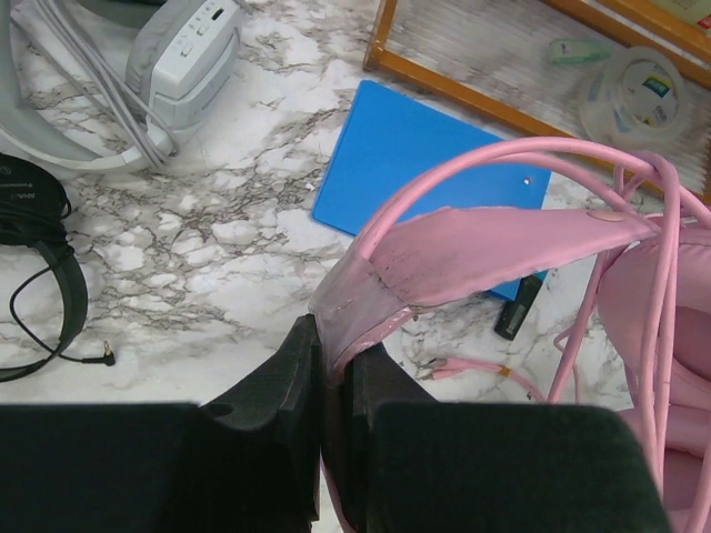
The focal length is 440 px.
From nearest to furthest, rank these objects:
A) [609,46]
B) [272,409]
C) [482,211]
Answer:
[272,409] < [482,211] < [609,46]

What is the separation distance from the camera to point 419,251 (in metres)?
0.130

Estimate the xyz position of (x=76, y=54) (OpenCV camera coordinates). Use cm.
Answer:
(-20.6, -15.8, 31.2)

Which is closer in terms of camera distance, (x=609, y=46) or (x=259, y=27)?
(x=259, y=27)

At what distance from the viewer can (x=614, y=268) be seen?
0.189m

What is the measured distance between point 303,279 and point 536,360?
27.0cm

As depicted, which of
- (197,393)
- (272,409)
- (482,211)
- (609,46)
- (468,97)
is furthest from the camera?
(609,46)

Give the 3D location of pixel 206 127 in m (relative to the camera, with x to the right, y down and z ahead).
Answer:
(-0.141, -0.133, 0.399)

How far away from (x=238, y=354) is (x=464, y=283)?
1.028 feet

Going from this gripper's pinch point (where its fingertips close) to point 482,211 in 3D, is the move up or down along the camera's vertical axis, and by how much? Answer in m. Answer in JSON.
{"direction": "up", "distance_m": 0.038}

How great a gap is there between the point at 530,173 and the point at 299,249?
0.263 m

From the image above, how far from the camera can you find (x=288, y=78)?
1.398 ft

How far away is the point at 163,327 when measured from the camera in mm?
374

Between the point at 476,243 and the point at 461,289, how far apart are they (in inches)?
0.74

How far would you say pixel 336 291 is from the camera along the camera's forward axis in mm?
130

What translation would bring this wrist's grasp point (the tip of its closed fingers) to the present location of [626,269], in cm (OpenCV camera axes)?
(11.9, -2.0, 3.3)

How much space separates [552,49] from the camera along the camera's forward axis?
0.493 metres

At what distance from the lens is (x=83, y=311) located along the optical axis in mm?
332

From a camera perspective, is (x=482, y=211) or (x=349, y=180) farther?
(x=349, y=180)

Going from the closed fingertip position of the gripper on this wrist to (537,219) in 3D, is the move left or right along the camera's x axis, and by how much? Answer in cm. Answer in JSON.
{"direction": "right", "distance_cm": 6.3}

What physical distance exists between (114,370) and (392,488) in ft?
1.299

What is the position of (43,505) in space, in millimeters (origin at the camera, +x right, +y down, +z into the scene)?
(-21, 16, 29)

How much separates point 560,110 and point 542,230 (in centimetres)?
45.8

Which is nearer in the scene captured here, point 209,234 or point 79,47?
point 79,47

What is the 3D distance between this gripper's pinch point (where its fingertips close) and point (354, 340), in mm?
39

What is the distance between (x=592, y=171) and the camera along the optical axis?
1.714ft

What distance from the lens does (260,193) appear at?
0.408 meters
